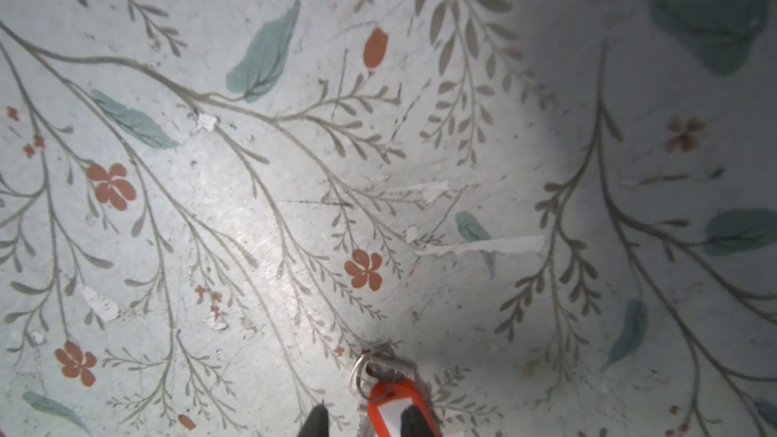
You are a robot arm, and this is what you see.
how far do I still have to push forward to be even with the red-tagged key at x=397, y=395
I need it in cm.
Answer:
Approximately 1.6 cm.
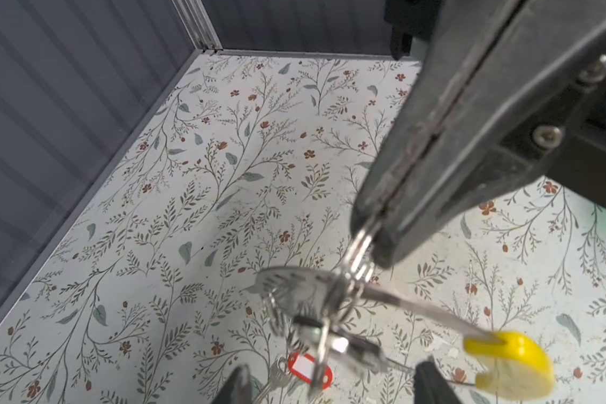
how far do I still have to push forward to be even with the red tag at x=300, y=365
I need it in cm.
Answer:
Approximately 18.6 cm.
